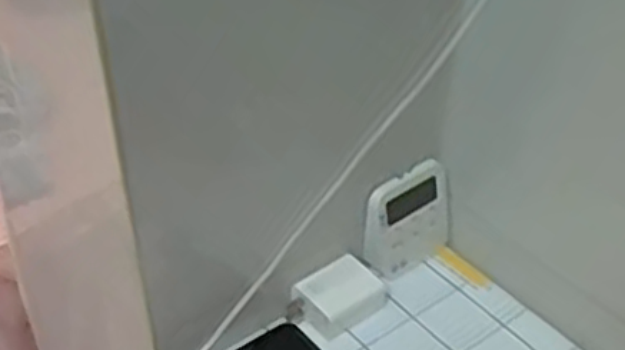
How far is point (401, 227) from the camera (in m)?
0.656
